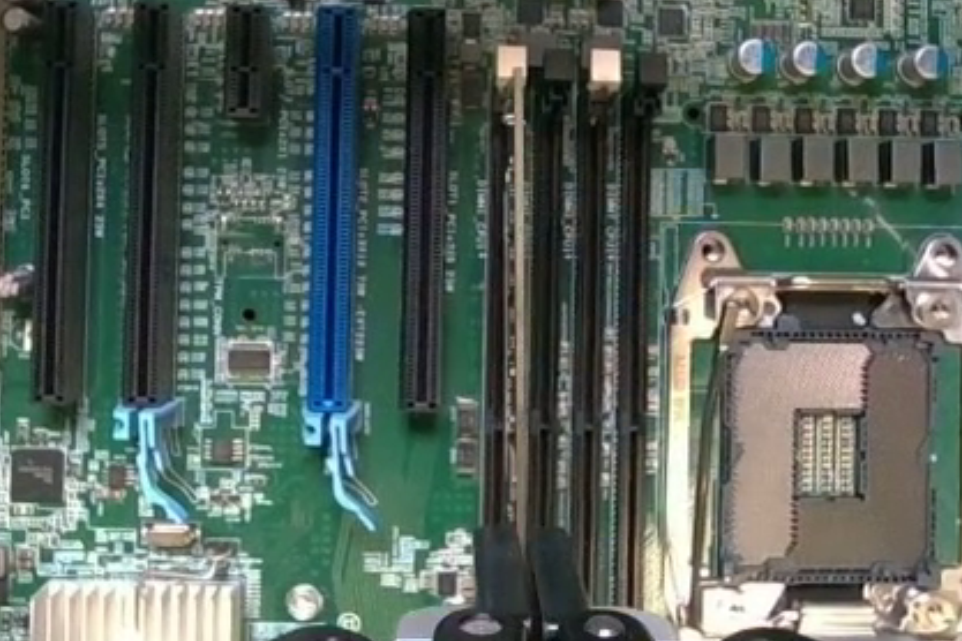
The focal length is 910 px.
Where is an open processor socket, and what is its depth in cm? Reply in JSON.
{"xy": [831, 448], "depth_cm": 21.2}
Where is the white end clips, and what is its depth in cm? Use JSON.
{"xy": [515, 65], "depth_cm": 19.5}
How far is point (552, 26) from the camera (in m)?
0.214
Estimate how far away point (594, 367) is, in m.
0.210
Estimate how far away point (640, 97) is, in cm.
20.1
